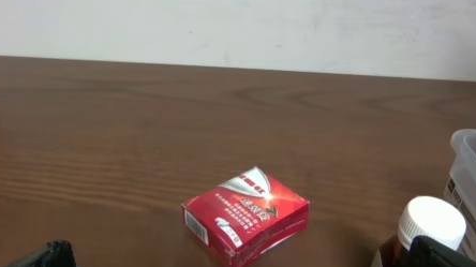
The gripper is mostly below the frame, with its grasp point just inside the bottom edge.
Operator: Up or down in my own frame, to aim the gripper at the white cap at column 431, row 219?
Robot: Down.
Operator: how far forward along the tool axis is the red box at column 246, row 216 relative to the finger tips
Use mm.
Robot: Around 151 mm.
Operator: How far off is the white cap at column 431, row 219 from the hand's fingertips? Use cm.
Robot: Around 13.9 cm.
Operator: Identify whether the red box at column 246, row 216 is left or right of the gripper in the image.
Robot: Right.
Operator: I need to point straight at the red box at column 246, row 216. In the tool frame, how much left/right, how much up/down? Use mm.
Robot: Right 11 mm and down 111 mm.
